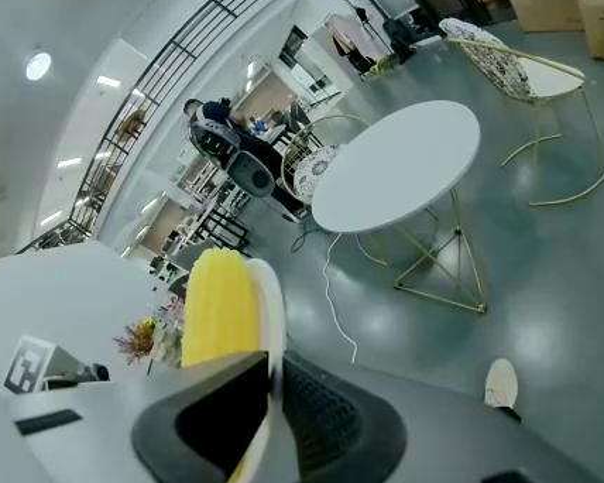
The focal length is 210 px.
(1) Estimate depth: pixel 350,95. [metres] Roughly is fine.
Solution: That's 4.03 metres.
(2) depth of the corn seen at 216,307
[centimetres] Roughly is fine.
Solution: Around 12 centimetres.
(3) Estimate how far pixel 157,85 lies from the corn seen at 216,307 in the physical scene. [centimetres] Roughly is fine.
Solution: That's roughly 571 centimetres.
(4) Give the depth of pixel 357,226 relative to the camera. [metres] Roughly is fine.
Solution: 0.45 metres, roughly.
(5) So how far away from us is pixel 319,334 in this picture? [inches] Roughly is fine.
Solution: Around 45 inches.
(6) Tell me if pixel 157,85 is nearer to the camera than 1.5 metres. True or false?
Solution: false
